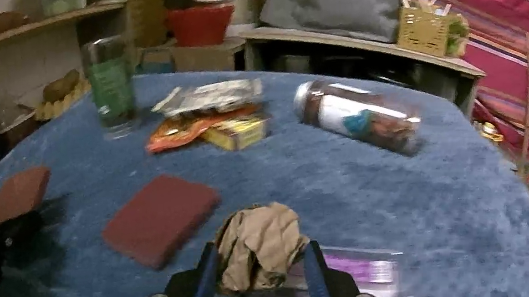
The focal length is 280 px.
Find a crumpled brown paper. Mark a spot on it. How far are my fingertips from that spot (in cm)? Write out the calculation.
Where the fingertips would meet: pixel (262, 252), depth ~ 12.9 cm
Crumpled brown paper: pixel (260, 249), depth ~ 11.5 cm
Forward = object depth - fingertip depth = 11.5 - 12.9 = -1.4 cm
Right of the fingertips ~ -0.1 cm
Down from the fingertips ~ -0.6 cm
Straight-line distance = sqrt(forward**2 + right**2 + down**2) = sqrt((-1.4)**2 + (-0.1)**2 + (-0.6)**2) = 1.5 cm
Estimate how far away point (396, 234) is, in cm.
18.9
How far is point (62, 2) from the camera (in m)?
0.501
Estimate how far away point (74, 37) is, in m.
0.755
